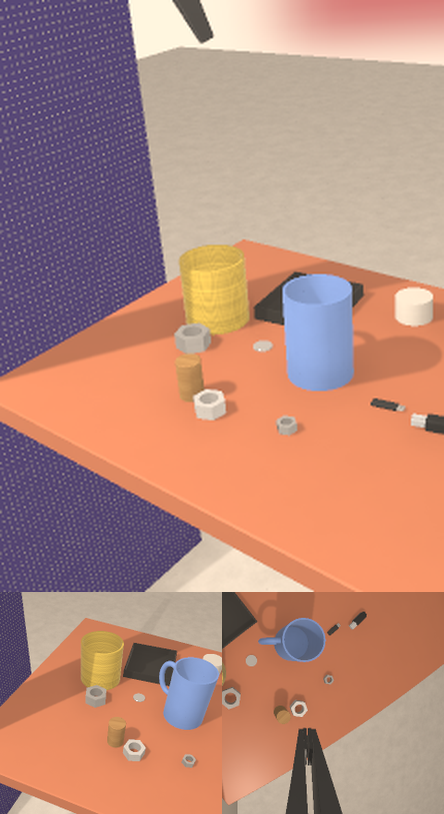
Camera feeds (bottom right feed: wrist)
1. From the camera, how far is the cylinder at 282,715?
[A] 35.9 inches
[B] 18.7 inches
B
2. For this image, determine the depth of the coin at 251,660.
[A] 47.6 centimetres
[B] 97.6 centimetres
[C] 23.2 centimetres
A
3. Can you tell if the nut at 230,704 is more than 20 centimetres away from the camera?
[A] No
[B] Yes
B
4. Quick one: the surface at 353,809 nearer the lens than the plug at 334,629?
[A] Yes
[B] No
B
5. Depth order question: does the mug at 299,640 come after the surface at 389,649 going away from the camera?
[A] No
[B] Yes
A
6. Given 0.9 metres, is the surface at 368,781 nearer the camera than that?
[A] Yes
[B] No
B
